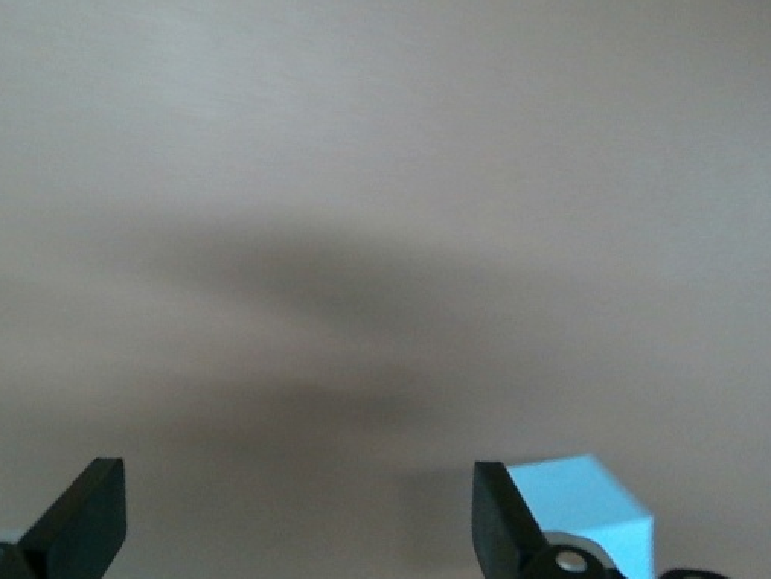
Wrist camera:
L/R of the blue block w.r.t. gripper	Right.
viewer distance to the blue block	30.5 centimeters.
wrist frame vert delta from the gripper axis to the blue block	7.7 centimeters down.
